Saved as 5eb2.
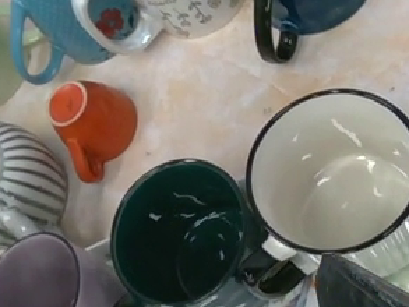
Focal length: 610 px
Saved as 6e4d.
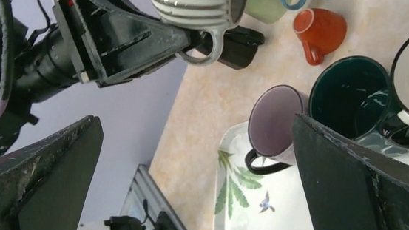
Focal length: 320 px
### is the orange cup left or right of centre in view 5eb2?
left

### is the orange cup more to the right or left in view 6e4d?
right

